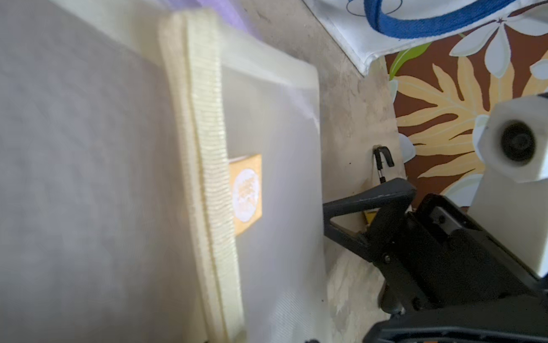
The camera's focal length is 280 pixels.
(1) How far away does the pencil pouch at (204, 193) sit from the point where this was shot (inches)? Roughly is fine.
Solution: Roughly 3 inches.
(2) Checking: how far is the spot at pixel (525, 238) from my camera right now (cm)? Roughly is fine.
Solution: Looks like 15 centimeters.
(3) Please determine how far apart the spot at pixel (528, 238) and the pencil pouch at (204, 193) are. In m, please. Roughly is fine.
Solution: Estimated: 0.17 meters.
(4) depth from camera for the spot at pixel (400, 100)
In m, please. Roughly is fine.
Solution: It's roughly 0.61 meters from the lens.
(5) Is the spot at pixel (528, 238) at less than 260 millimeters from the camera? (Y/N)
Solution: Y.
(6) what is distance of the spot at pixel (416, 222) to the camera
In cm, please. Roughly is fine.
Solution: Depth: 21 centimeters.
